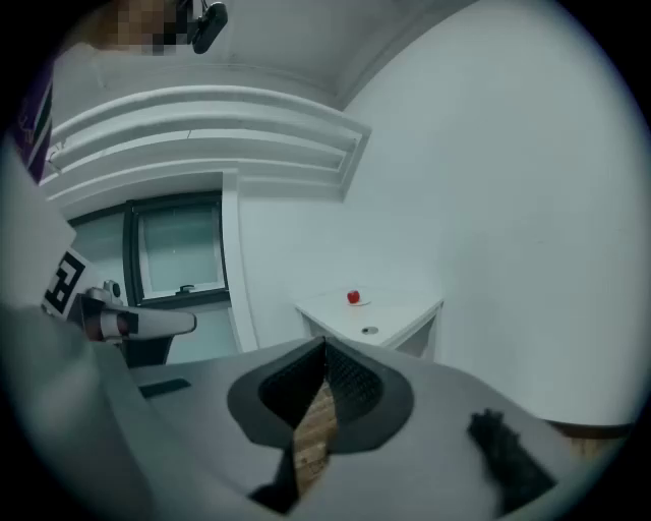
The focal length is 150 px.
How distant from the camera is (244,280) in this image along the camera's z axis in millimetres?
944

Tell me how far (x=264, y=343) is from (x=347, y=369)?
1.16 meters

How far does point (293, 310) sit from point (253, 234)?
0.64m

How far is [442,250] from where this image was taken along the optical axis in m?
0.73

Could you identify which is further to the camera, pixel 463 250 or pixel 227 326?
pixel 227 326

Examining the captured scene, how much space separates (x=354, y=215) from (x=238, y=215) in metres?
0.93

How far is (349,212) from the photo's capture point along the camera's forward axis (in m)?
1.37

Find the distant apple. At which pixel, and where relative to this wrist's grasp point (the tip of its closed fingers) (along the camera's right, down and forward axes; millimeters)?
(353,297), offset (169, 176, 801)

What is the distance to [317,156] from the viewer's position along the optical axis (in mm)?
1264

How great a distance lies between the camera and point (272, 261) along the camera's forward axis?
107.2 centimetres

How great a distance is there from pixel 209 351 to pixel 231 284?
0.74 m

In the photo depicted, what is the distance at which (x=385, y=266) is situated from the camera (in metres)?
1.10

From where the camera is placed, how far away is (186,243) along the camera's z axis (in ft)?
3.29

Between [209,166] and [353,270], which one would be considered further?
[353,270]

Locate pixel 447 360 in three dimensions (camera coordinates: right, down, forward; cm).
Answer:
(74.8, 62.8, 70.7)

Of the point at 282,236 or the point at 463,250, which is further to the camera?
the point at 282,236

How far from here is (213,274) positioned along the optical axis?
1112 mm

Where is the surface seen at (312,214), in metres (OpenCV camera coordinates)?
(-0.118, -0.385, 1.261)
